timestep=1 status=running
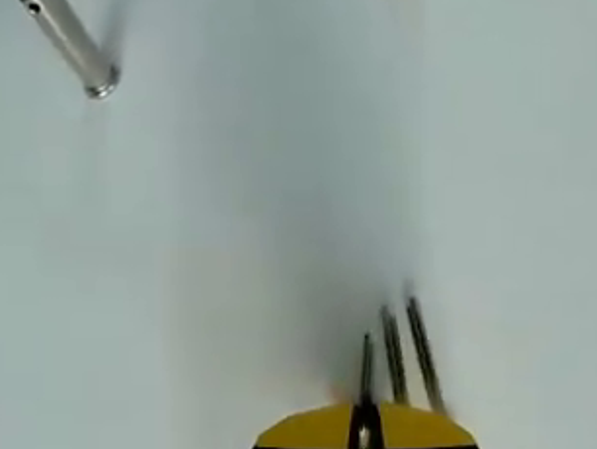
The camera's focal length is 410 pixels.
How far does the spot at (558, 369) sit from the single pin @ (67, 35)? 0.219 m.
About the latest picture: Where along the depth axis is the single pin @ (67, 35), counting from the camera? 0.132 m.
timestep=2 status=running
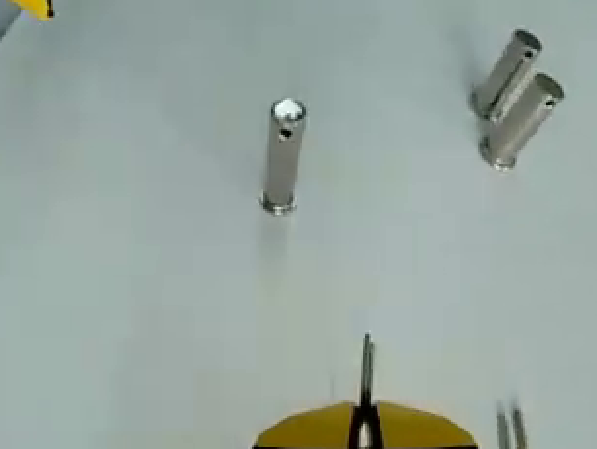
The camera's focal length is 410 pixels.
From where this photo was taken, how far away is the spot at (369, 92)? 0.249 m.
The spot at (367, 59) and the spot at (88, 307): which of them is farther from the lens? The spot at (367, 59).
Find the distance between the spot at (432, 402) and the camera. 0.166 m.
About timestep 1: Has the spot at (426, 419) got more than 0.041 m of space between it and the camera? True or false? True.
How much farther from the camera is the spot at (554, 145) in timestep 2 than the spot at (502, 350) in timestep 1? 0.134 m.
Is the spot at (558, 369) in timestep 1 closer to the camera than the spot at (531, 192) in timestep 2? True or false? True.
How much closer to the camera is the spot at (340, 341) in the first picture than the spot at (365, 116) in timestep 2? 0.114 m.
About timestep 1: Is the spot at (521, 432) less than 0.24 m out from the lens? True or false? True.
